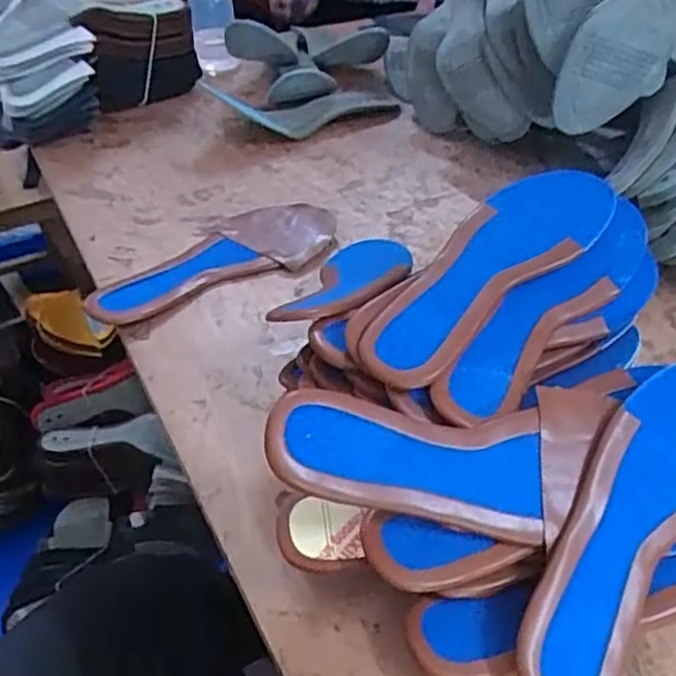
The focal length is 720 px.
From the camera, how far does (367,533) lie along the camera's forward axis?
0.366 meters

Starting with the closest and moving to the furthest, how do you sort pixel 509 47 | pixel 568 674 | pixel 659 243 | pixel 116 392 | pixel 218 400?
pixel 568 674, pixel 218 400, pixel 659 243, pixel 509 47, pixel 116 392

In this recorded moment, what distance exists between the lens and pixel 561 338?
0.451 m

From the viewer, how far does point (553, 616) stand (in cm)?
34.5

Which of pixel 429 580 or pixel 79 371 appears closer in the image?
pixel 429 580

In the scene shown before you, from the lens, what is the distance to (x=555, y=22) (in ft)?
1.990

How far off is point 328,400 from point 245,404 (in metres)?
0.151

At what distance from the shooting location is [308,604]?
39.3cm

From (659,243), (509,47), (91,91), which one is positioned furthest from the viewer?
(91,91)

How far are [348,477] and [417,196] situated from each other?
1.363ft

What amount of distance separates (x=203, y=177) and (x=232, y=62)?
0.317 metres

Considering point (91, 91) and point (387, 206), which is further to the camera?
point (91, 91)

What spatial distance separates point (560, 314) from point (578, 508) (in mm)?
130

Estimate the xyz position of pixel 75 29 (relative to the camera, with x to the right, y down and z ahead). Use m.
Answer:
(-0.271, -0.318, 0.738)

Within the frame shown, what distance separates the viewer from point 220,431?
48.5 cm

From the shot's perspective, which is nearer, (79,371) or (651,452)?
(651,452)

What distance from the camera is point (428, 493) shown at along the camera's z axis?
36.1 cm

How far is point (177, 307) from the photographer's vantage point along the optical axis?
57.5cm

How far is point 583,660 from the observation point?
1.118ft

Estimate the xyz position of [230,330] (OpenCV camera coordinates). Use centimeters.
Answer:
(-8.3, -0.6, 55.9)

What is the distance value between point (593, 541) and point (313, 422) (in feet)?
0.511

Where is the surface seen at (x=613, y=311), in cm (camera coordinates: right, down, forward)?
(17.9, -1.7, 46.1)

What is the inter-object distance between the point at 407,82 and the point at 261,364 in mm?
468
